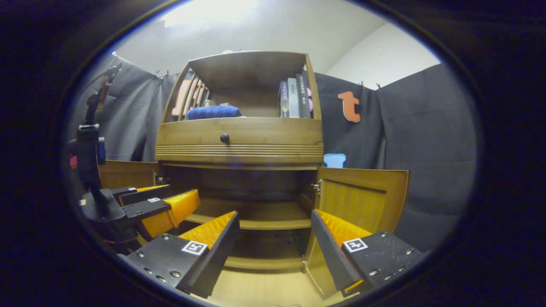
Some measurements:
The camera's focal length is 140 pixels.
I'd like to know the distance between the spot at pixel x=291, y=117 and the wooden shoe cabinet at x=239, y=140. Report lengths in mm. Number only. 243
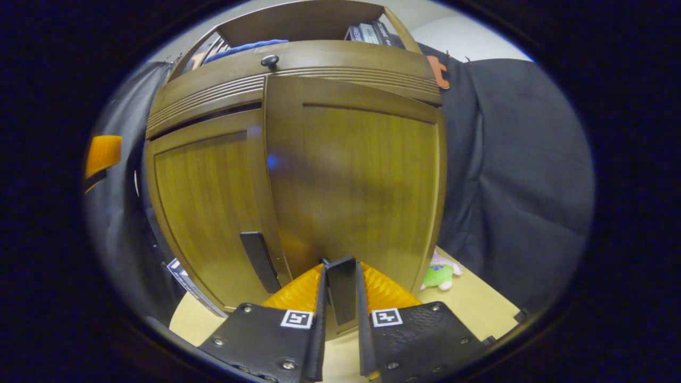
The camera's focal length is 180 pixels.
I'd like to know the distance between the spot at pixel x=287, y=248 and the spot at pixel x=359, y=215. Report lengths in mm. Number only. 72
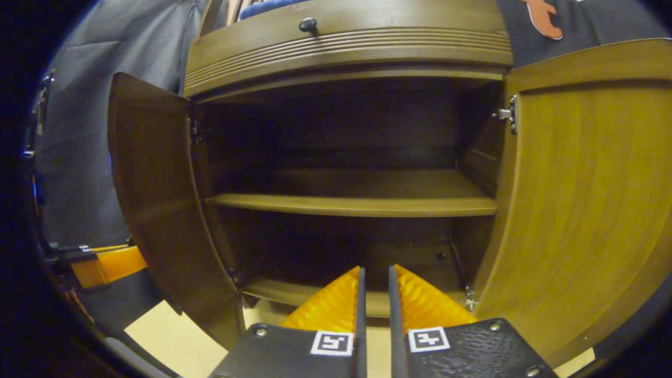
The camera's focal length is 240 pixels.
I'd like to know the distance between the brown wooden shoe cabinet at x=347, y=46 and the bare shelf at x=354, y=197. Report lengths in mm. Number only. 246
